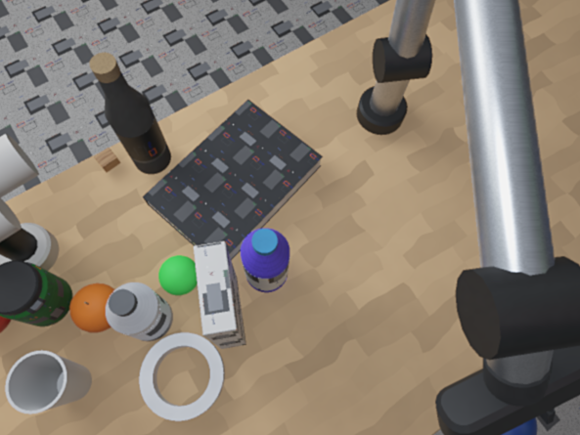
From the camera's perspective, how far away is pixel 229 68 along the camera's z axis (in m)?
1.736

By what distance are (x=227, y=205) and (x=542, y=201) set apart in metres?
0.453

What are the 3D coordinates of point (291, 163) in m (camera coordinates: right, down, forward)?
(0.003, -0.083, 0.708)

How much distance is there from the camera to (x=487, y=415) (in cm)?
37.6

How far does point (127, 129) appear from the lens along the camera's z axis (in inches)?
23.77

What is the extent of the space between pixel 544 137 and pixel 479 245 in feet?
1.827

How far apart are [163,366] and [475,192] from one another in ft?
1.581

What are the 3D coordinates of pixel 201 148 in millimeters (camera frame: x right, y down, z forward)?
(-137, -108, 713)

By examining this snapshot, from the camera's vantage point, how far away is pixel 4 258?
0.640 metres

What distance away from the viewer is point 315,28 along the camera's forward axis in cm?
181.6

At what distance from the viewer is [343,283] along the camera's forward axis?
0.678 meters

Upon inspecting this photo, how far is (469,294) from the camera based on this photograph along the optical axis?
31.7 cm

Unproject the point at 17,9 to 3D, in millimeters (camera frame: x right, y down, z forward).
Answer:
(-1078, -824, 1805)

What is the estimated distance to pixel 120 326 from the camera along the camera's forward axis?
549 mm

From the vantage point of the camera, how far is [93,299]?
599 mm
